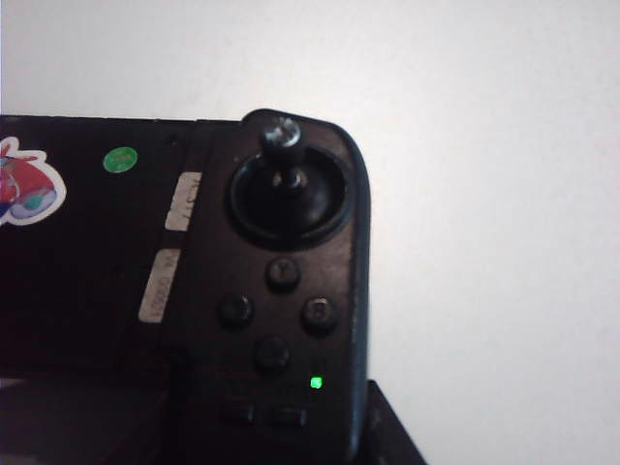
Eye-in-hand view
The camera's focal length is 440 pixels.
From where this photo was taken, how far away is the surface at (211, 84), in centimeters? It's roughly 19 centimeters from the lens.
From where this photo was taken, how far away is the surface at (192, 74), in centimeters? It's roughly 20 centimeters from the lens.
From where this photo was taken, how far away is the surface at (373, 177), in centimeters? It's roughly 17 centimeters from the lens.
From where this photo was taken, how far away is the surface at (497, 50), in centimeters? It's roughly 19 centimeters from the lens.
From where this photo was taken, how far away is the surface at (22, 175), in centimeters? It's roughly 13 centimeters from the lens.
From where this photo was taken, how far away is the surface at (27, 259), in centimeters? It's roughly 12 centimeters from the lens.
